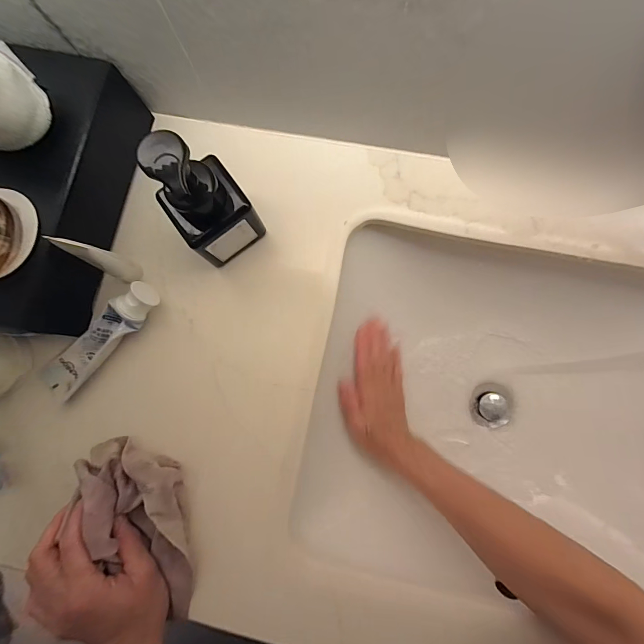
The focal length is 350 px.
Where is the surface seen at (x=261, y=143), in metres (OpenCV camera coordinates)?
(-0.066, -0.196, 0.379)

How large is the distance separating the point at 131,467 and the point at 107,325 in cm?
13.7

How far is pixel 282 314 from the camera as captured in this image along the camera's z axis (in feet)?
1.18

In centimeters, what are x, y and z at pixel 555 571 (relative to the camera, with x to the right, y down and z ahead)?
(19.1, 20.4, 28.3)

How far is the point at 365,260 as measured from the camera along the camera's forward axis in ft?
1.33

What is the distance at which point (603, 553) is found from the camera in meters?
0.40

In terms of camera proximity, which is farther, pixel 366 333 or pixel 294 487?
pixel 366 333

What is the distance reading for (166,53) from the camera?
1.004 ft

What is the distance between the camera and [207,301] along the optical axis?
0.36m

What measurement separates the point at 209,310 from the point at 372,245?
0.638 ft

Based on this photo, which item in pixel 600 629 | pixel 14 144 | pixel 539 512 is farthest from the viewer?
pixel 539 512

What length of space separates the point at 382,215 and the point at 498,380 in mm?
286

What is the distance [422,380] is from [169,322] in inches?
12.80

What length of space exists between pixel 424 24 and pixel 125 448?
0.41 metres

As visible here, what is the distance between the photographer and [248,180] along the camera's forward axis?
371mm

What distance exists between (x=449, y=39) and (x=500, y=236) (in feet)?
0.61

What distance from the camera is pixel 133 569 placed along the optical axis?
0.29 metres

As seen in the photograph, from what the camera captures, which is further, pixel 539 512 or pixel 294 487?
pixel 539 512

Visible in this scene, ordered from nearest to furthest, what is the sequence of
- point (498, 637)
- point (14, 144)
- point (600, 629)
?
point (600, 629) → point (14, 144) → point (498, 637)

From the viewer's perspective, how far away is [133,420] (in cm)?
35.7

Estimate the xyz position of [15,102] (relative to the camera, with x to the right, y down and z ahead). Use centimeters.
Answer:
(-24.5, -17.5, 27.7)

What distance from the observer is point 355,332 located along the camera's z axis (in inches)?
16.80

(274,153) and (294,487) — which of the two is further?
(274,153)
